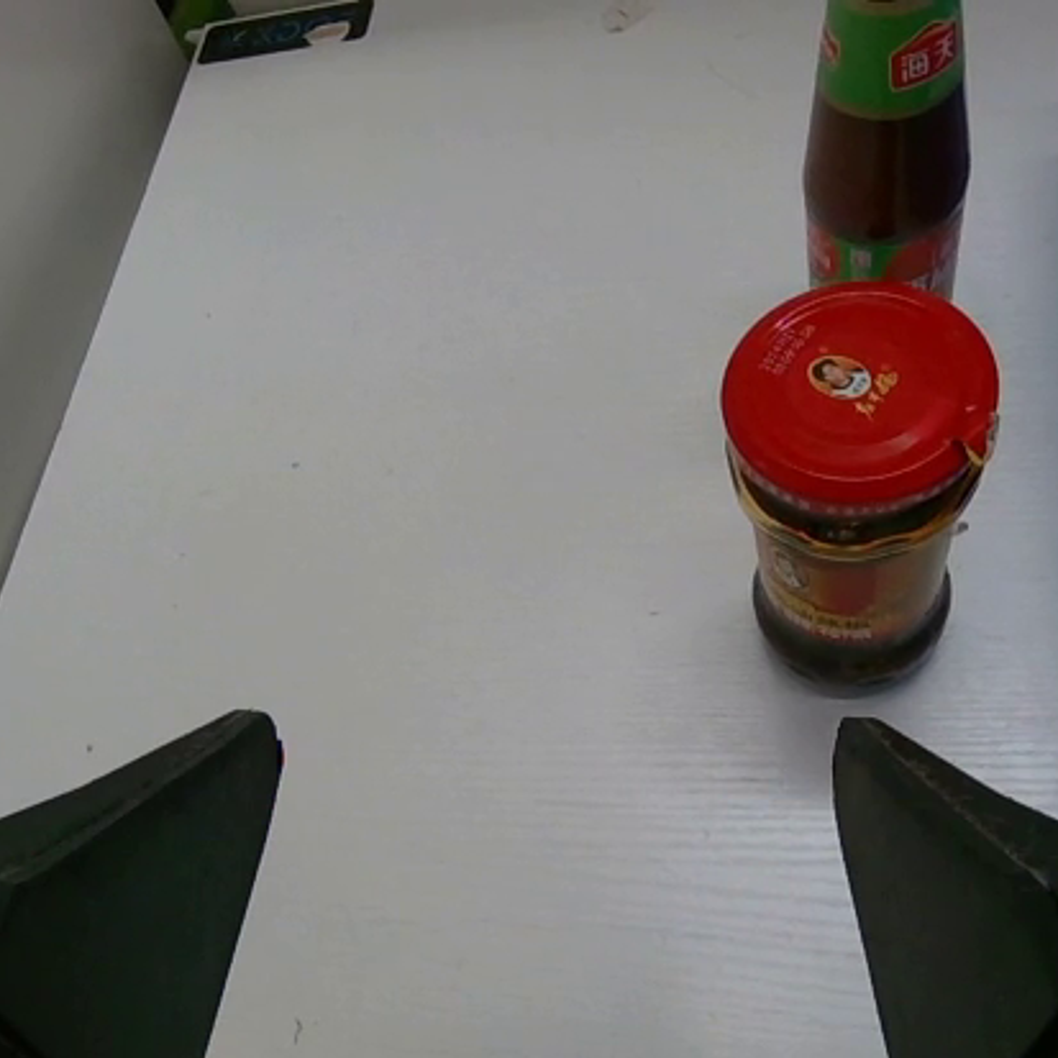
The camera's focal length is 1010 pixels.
Now find how far the red-lid jar located at column 864, row 385 is from the slim bottle located at column 887, row 165.
[A] 50 mm
[B] 104 mm
[B] 104 mm
How wide does the red-lid jar measure?
[A] 94 mm
[B] 58 mm
[B] 58 mm
